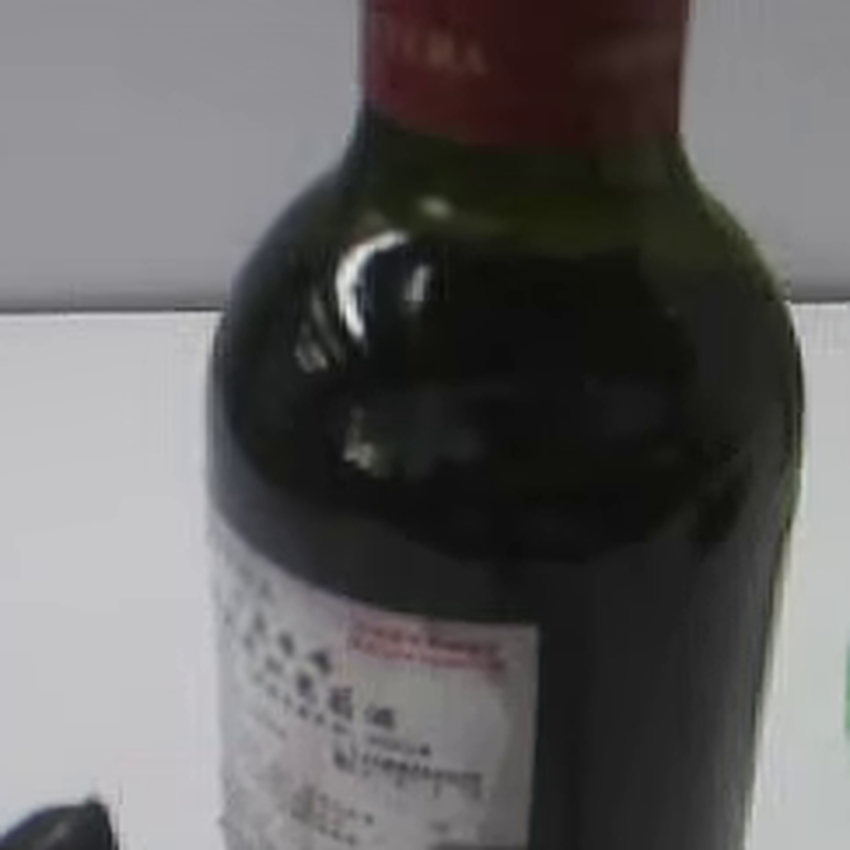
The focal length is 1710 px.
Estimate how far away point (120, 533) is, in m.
0.366
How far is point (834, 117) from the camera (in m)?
0.494
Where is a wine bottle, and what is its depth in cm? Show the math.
Pixel: (498, 561)
Endpoints: (211, 524), (788, 524)
Apparent size = 788 − 211 = 577 px
Real size ≈ 5.3 cm
Distance from the camera = focal length × real size / apparent size = 1710 × 5.3 / 577 = 15.7 cm
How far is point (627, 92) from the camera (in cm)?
14.4
